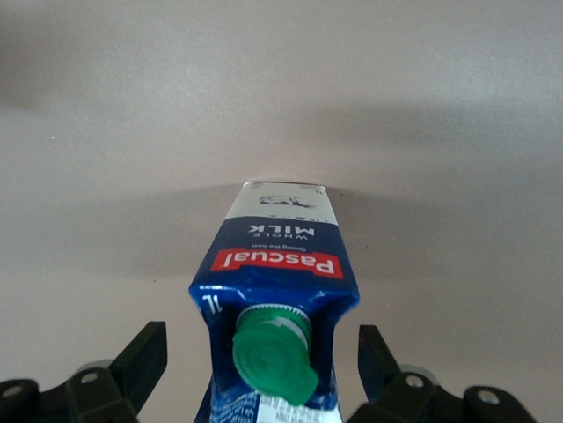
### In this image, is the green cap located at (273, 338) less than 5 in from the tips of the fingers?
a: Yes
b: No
a: Yes

